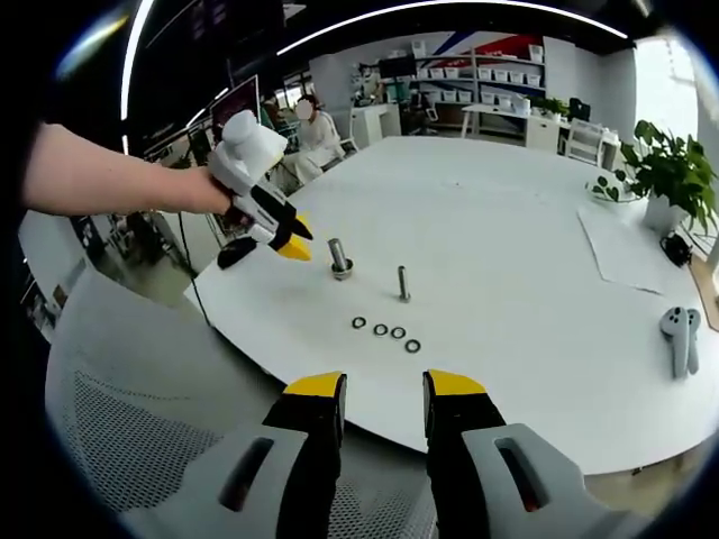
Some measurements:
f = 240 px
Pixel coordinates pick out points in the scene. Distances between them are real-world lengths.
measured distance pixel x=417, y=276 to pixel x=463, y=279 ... 7.2 centimetres
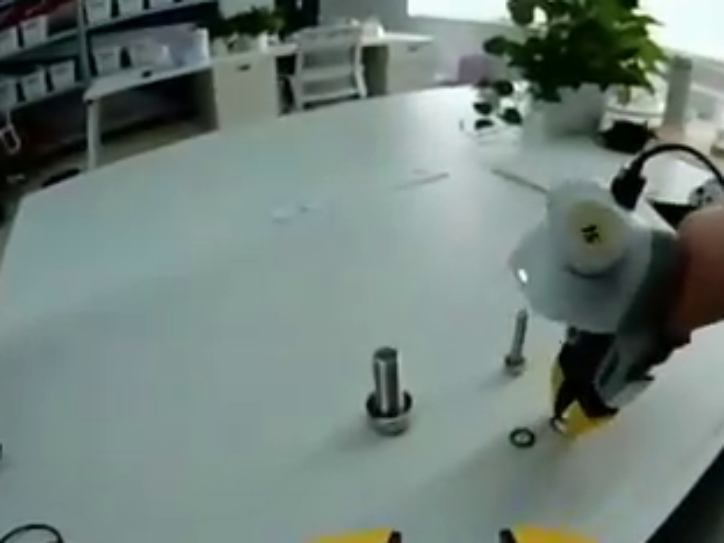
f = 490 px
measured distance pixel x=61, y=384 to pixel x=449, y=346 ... 39.7 centimetres
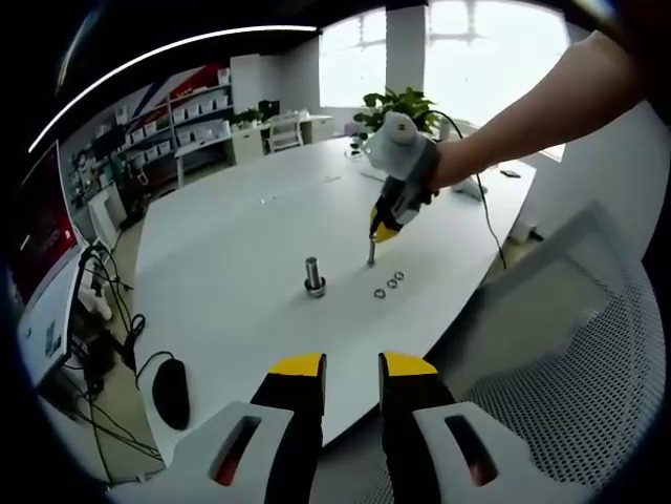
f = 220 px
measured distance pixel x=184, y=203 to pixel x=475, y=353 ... 102.4 centimetres
